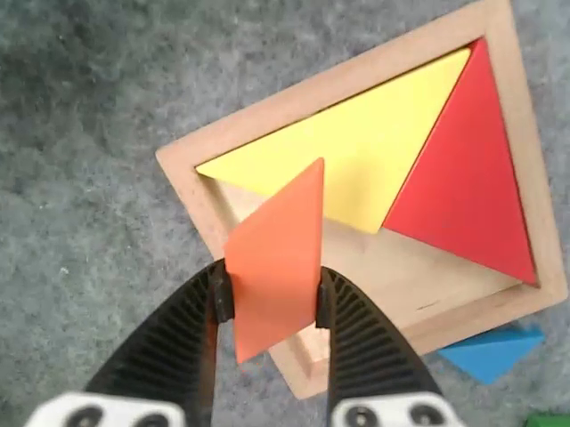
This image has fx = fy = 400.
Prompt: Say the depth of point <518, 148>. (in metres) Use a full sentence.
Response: The distance from the camera to point <518, 148> is 0.143 metres.

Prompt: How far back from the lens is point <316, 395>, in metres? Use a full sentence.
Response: In camera coordinates, point <316, 395> has a depth of 0.192 metres.

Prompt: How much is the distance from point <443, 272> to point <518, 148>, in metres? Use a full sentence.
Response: A string stretched from point <443, 272> to point <518, 148> would measure 0.056 metres.

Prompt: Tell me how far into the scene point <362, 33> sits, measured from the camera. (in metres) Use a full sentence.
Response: Point <362, 33> appears at a camera distance of 0.138 metres.

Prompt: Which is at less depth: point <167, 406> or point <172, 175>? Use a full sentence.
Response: Checking point <167, 406> against point <172, 175>, the one with less depth is point <167, 406>.

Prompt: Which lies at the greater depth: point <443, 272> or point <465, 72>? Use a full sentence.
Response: Measured from the camera, the farther of point <443, 272> and point <465, 72> is point <443, 272>.

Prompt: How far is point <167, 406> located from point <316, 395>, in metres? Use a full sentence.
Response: The 3D distance between point <167, 406> and point <316, 395> comes to 0.133 metres.

